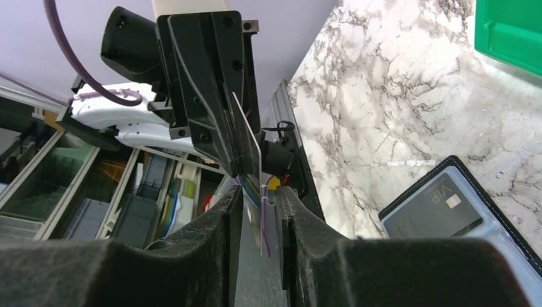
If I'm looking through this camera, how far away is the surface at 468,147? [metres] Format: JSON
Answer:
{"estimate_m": 0.249}
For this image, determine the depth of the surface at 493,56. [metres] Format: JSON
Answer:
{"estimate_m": 0.223}
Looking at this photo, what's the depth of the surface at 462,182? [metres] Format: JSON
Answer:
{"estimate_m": 0.236}
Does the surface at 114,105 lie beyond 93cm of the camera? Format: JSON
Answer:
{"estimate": false}
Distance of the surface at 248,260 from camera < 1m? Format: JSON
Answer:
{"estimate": true}
